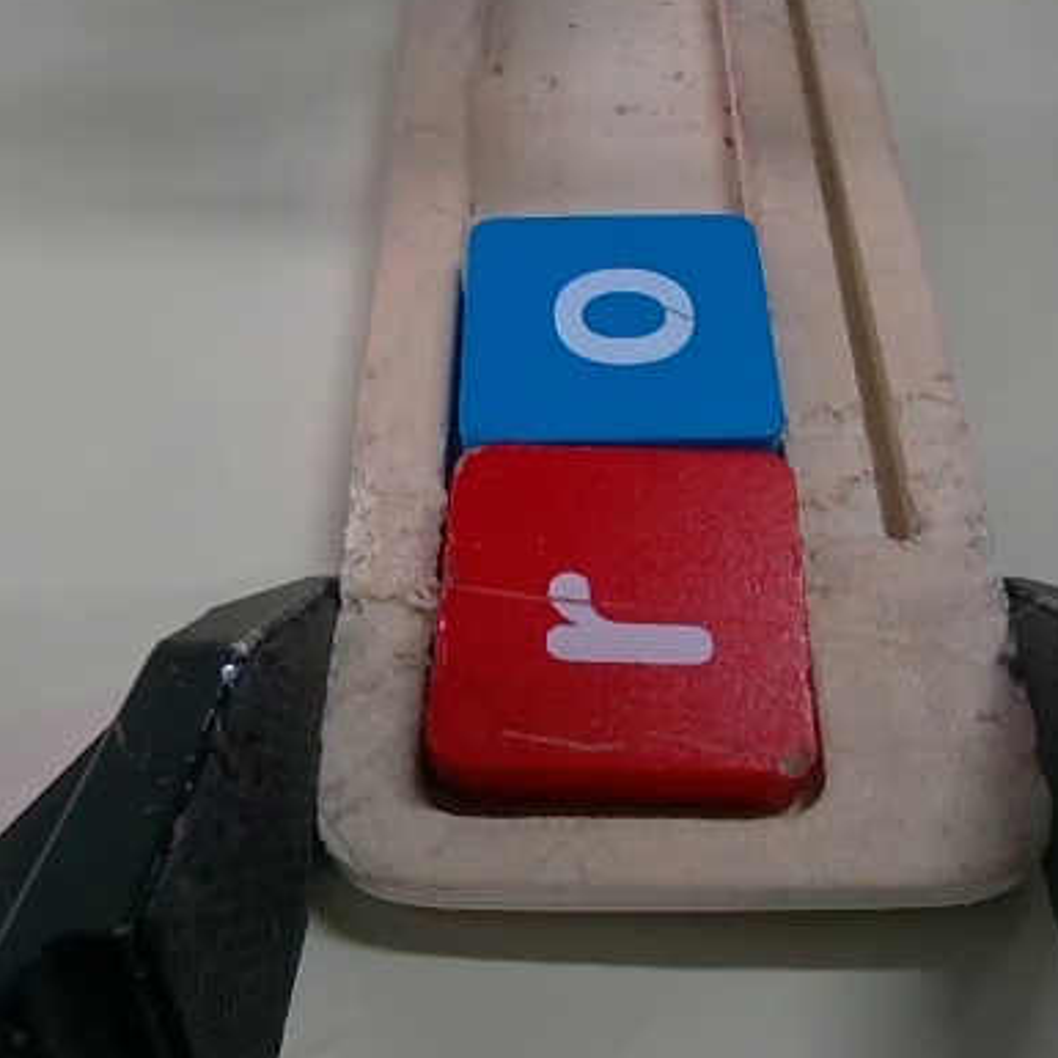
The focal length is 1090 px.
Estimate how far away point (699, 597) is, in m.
0.092
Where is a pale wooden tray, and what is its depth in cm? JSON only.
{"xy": [638, 39], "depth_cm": 14.7}
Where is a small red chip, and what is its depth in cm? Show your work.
Location: (619, 644)
Edges: (441, 621), (806, 633)
Apparent span = sqrt((806 - 441)^2 + (633 - 621)^2) = 365 px
True span: about 3.0 cm
Distance from the camera = focal length * true span / apparent span = 1090 * 3.0 / 365 = 9.0 cm
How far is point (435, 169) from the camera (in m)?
0.128
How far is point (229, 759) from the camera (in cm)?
7.8
